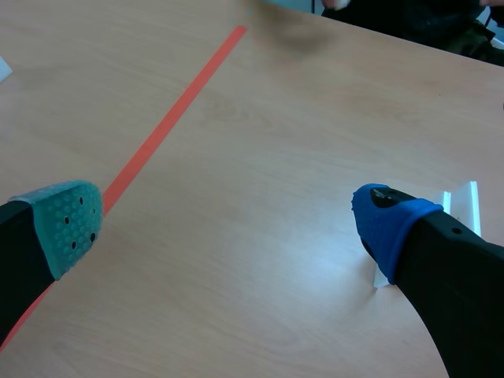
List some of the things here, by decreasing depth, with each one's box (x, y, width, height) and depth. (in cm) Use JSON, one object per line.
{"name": "white object", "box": [0, 57, 13, 26], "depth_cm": 45.6}
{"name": "red tape strip", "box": [0, 26, 246, 326], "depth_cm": 36.7}

